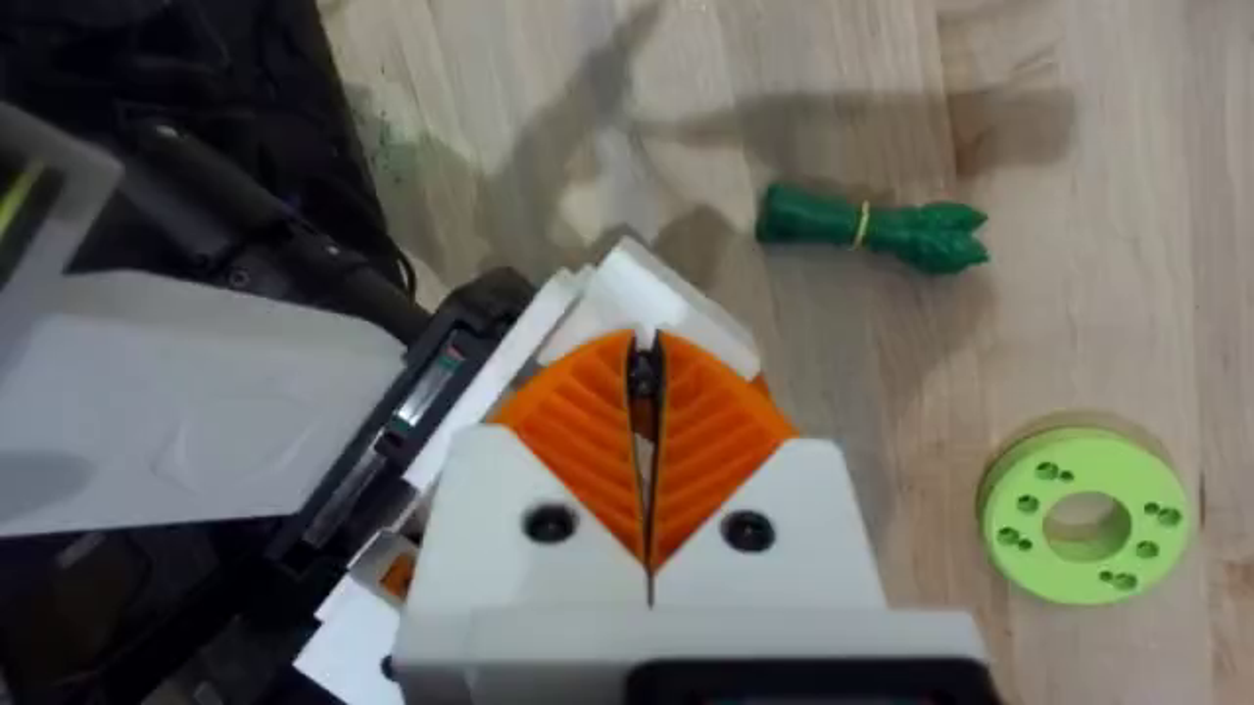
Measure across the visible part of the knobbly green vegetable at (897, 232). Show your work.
True span ≈ 9.8 cm
Opposite edges: (759, 216), (983, 243)
Span in the image = √((983 - 759)² + (243 - 216)²) = 226 px
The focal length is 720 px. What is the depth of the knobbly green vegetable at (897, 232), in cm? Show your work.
Depth = focal length · true span / span in the image = 720 · 9.8 / 226 = 31.2 cm
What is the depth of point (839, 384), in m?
0.369
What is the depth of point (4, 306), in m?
0.126
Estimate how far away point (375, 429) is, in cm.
20.2
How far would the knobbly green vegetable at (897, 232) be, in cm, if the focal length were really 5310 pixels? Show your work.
Depth = focal length · true span / span in the image = 5310 · 9.8 / 226 = 230.3 cm
